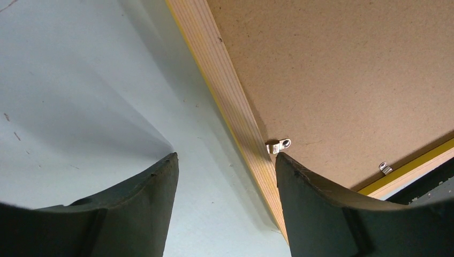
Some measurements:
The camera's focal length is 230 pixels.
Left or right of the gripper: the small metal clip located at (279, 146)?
right

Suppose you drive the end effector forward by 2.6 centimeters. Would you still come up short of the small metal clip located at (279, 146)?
no

